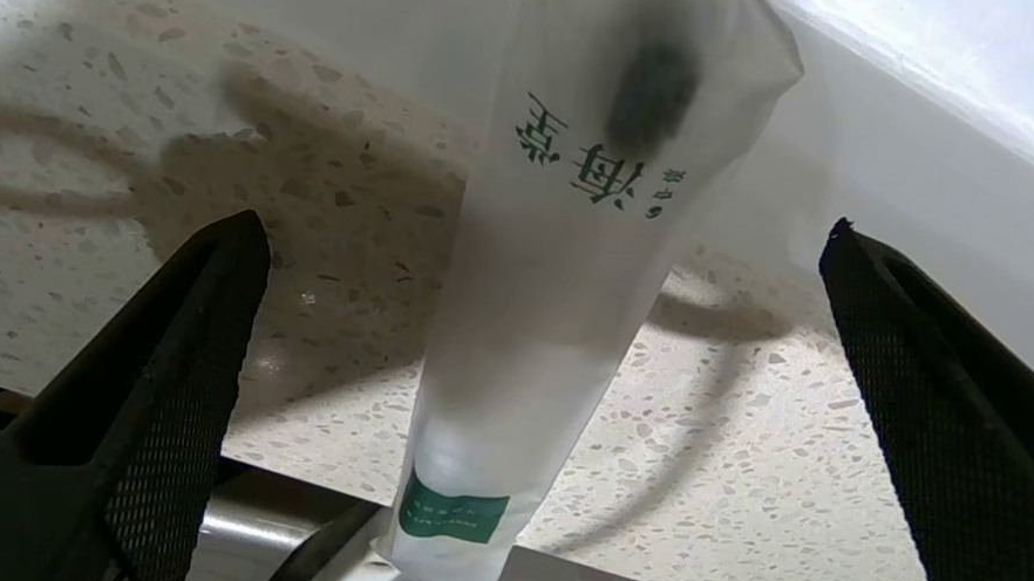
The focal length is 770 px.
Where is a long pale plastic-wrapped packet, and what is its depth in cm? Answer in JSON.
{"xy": [648, 65], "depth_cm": 9.3}
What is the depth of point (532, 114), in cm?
10.5
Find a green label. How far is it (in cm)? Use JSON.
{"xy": [461, 519], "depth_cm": 19.3}
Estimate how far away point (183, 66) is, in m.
0.115
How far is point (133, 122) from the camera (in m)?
0.124
